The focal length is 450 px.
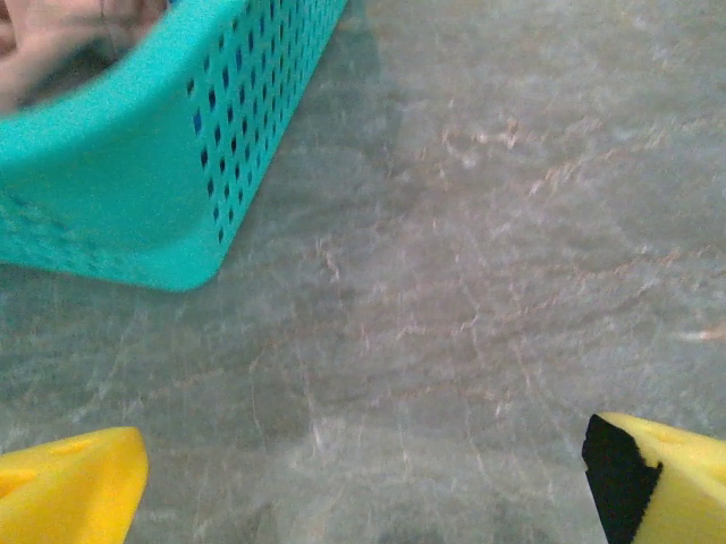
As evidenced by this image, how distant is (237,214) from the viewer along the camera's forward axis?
0.184 meters

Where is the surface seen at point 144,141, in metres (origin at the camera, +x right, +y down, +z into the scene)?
(-0.049, -0.030, 0.102)

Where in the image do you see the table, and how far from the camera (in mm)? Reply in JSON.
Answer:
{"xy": [488, 273], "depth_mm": 176}

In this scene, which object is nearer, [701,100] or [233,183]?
[233,183]

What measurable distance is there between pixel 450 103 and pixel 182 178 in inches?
6.40

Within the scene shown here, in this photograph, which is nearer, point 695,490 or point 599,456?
point 695,490

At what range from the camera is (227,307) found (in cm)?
17.6

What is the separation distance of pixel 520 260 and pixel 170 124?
0.135 meters

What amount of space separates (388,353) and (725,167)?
0.175 meters

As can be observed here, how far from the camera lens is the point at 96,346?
6.74 inches

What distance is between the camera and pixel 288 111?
8.91 inches

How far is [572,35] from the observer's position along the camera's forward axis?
10.44 inches

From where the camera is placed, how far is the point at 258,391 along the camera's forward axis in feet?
0.513

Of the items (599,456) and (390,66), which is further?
(390,66)

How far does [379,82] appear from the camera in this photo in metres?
0.253

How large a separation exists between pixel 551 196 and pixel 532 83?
0.279 feet

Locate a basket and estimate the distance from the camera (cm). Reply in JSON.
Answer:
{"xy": [160, 183], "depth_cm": 11.6}

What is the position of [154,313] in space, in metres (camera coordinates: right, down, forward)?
(-0.081, 0.016, 0.178)

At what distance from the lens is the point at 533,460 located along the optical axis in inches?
5.39
